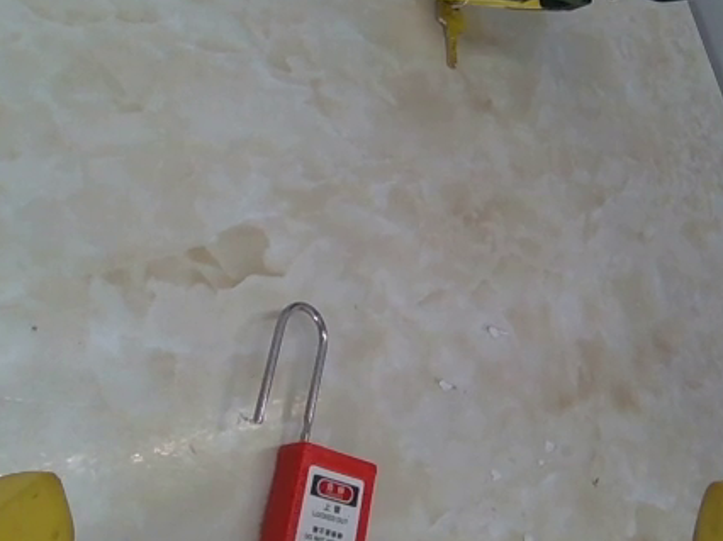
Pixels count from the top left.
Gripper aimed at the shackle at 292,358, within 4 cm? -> no
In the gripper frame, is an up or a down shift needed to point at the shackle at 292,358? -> Down.
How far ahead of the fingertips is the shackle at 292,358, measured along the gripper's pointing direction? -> Roughly 7.1 in.
